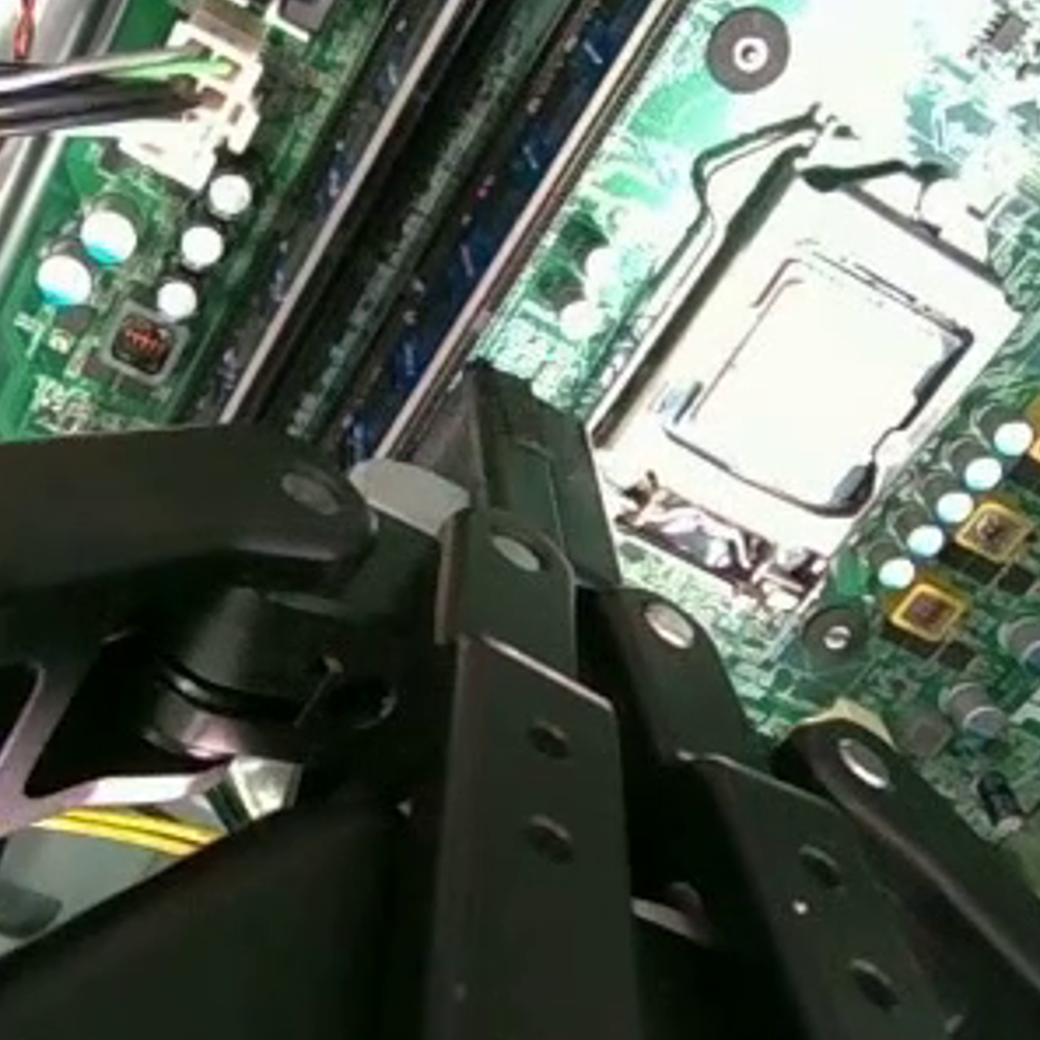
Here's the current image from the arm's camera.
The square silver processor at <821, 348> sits 21.6 cm from the camera.
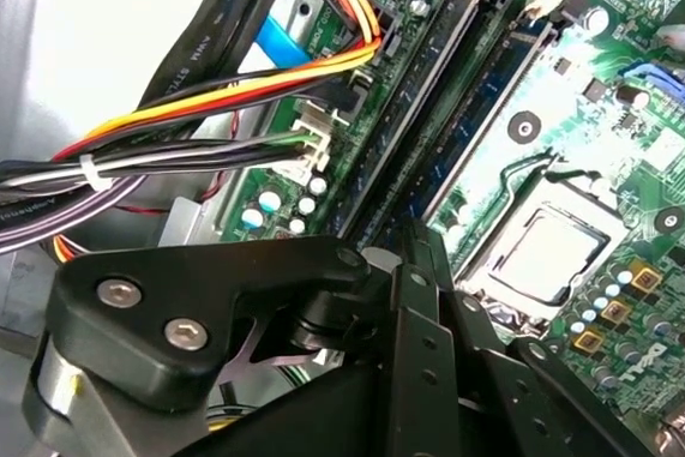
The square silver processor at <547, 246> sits 18.9 cm from the camera.
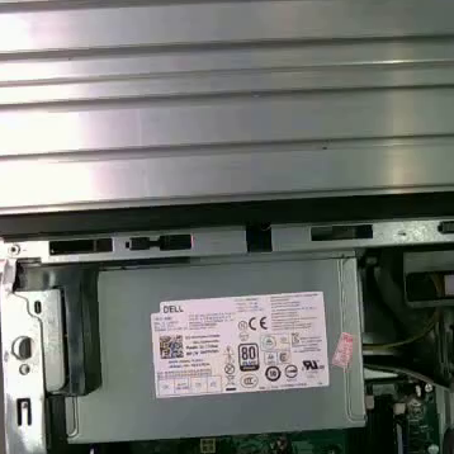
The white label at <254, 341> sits 22.3 cm from the camera.
